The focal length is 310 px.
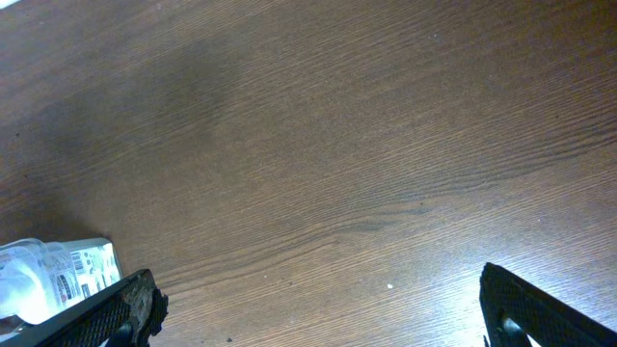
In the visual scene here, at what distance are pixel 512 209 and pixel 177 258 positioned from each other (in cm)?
35.8

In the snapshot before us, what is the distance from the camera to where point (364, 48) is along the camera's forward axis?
34.1 centimetres

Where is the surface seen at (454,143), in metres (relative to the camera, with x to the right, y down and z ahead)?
(0.154, -0.030, 0.323)

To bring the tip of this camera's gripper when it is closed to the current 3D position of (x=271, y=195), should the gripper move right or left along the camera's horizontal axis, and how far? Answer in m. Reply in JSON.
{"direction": "left", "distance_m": 0.037}

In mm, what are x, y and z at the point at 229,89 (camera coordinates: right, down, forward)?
(-86, -95, 356)

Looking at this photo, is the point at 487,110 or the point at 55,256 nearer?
the point at 55,256

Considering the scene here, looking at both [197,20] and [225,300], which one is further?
[197,20]

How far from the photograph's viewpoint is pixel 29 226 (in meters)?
0.37

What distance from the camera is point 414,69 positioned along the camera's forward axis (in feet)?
1.09

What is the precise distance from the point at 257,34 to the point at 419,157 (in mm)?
227

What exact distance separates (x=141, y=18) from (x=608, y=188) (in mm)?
540

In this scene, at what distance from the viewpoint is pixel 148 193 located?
1.177 feet

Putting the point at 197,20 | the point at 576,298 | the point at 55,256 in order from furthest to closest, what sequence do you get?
the point at 197,20
the point at 576,298
the point at 55,256

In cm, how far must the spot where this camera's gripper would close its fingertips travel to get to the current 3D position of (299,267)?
24.7

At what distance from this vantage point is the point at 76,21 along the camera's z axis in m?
0.39

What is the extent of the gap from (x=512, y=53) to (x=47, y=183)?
547 millimetres

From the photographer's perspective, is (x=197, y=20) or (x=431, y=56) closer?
(x=431, y=56)

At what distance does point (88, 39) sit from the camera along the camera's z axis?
38.2 centimetres

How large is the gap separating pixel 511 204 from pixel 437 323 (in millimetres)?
141

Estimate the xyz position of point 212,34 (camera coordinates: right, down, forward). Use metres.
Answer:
(-0.109, -0.161, 0.363)

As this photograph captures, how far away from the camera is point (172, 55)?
0.37 meters

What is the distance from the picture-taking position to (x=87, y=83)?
37.8cm

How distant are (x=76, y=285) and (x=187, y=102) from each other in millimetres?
214

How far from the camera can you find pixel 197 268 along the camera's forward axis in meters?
0.35

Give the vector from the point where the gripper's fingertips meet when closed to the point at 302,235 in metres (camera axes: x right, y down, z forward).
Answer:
(-0.004, 0.033, 0.240)

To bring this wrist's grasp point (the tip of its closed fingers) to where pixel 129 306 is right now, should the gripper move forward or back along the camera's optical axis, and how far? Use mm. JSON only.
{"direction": "back", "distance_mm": 19}

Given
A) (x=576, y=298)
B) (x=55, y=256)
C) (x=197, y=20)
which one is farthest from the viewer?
(x=197, y=20)
